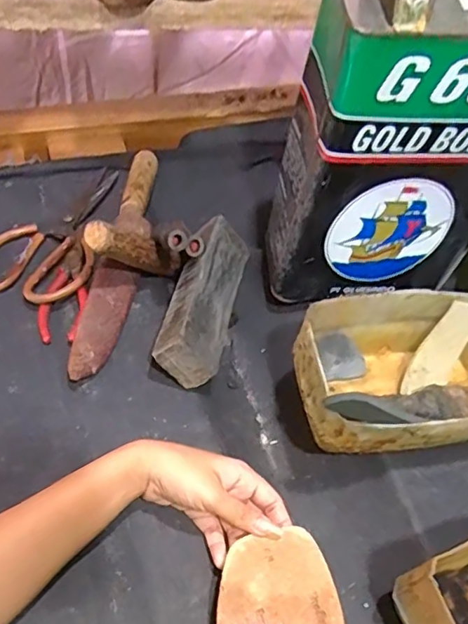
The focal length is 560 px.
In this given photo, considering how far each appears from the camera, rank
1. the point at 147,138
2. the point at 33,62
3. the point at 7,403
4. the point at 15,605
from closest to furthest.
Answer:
the point at 15,605 < the point at 7,403 < the point at 147,138 < the point at 33,62

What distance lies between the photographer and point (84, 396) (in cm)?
47.7

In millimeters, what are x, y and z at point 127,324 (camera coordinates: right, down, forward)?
(-104, 19, 531)

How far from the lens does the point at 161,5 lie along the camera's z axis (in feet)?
1.77

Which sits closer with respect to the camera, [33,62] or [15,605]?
[15,605]

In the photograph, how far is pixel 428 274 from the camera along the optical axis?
565mm

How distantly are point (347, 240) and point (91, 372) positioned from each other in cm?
24.8

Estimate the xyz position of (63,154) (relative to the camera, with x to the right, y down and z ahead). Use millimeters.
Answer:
(-203, -167, 686)

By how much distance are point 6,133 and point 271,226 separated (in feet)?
1.11

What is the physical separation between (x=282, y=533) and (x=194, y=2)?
44.0 cm

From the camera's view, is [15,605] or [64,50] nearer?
[15,605]

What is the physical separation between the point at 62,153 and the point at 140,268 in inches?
8.56

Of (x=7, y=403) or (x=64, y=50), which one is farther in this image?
(x=64, y=50)

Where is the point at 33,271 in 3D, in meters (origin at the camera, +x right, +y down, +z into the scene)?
(-0.199, -0.032, 0.547)

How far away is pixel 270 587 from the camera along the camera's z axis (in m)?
0.36

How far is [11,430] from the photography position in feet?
1.45

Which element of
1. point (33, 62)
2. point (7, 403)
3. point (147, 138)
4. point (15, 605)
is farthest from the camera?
point (33, 62)

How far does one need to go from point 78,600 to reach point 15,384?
20.2 centimetres

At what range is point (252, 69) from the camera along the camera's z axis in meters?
1.08

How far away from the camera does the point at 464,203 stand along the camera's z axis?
20.44 inches

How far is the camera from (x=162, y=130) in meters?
0.73

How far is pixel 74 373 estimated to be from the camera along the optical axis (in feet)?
1.55

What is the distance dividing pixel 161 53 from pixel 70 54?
14.4 cm
